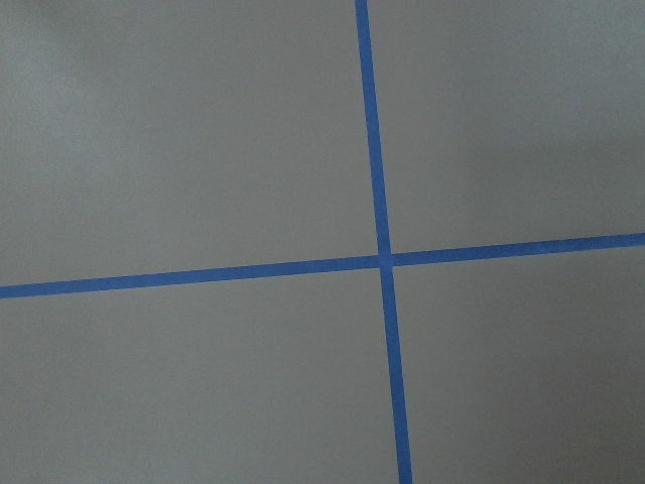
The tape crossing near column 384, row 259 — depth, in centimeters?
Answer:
about 37.0 cm
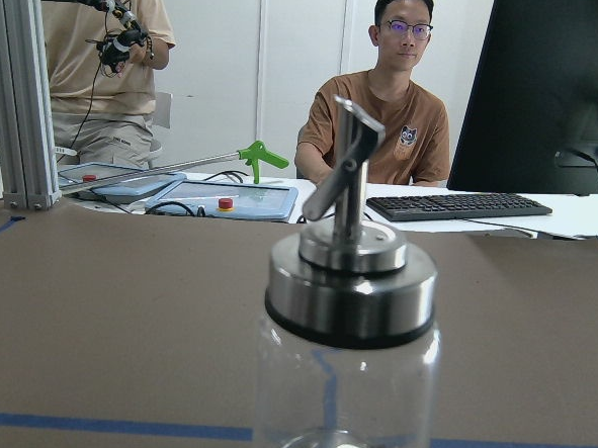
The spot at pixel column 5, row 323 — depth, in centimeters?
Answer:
about 39.2 cm
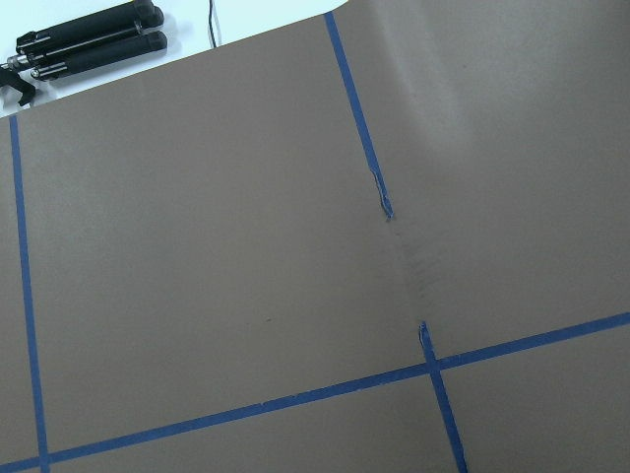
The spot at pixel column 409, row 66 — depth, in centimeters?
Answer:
about 49.3 cm
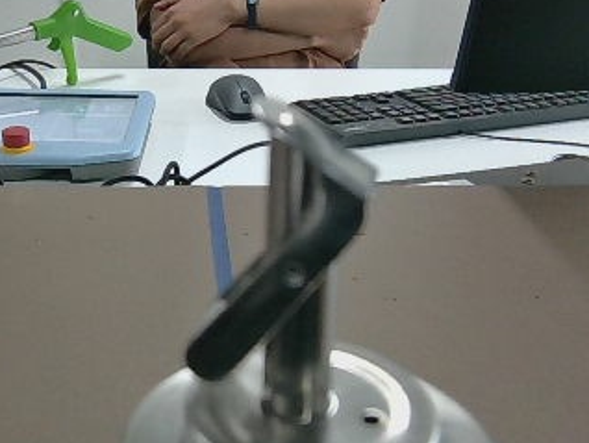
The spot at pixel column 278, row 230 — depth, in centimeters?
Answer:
about 11.4 cm
